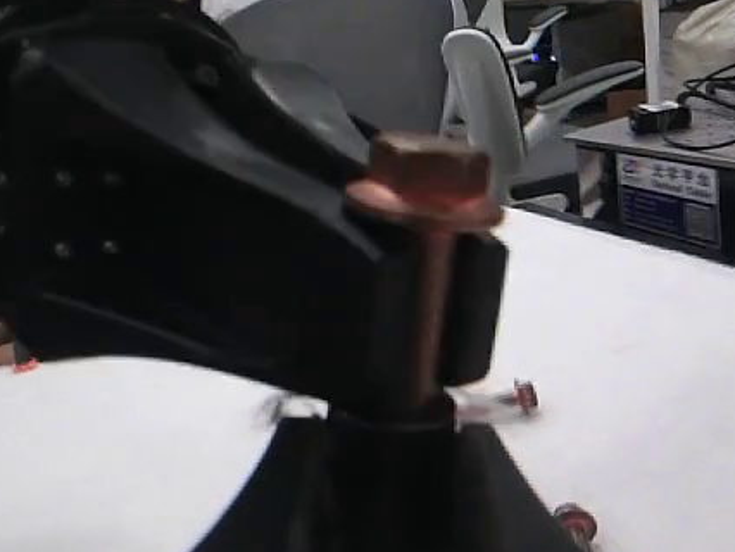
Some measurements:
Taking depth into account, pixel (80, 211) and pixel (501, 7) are 3355 millimeters apart.
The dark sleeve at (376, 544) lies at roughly 104 millimeters from the camera.
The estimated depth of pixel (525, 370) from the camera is 517 millimeters.
